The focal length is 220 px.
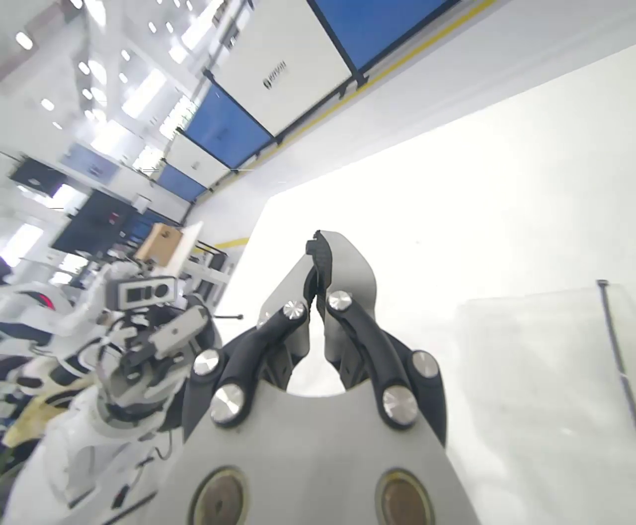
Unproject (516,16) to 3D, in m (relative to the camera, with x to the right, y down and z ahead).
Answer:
(1.103, -1.392, 1.335)

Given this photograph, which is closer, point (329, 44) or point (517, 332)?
point (517, 332)

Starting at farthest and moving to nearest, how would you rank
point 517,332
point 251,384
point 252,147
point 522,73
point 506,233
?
1. point 252,147
2. point 522,73
3. point 506,233
4. point 517,332
5. point 251,384

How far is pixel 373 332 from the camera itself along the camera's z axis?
7.5 centimetres

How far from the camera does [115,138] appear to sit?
4.253 metres

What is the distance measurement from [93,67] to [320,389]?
6.220m

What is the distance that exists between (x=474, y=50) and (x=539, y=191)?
1.852 m

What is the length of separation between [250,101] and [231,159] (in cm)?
126.0

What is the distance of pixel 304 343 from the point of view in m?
0.088

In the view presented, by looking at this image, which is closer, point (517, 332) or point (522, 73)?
point (517, 332)

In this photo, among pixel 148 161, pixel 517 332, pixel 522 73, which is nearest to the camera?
pixel 517 332

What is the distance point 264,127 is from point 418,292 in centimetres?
335.4

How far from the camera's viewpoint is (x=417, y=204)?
0.343 metres

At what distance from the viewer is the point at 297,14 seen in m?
1.916

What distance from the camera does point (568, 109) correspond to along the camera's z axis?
25.9cm

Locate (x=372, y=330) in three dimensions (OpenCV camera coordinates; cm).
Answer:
(1.3, 2.9, 7.6)

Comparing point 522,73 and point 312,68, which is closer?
point 522,73

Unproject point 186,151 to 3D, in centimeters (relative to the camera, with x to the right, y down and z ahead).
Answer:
(-251.4, -159.0, 373.7)

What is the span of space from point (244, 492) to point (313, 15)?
276.4 cm

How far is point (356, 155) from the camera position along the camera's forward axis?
1825 mm

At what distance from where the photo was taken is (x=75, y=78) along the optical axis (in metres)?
3.673

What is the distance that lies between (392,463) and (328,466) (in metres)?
0.014

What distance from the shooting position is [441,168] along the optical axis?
34.2 centimetres
